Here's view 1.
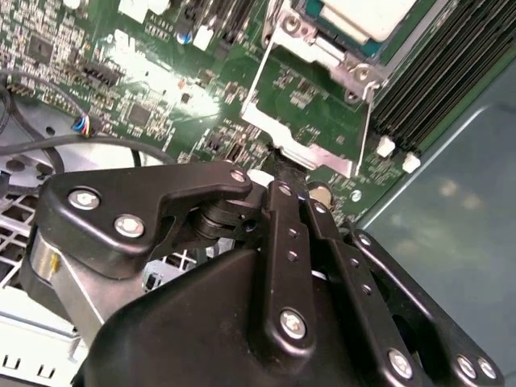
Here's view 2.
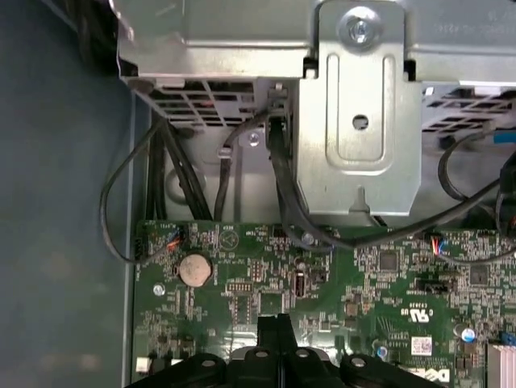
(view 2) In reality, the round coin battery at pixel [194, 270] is 2cm wide.
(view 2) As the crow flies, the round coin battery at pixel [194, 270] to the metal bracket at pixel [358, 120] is 13cm.
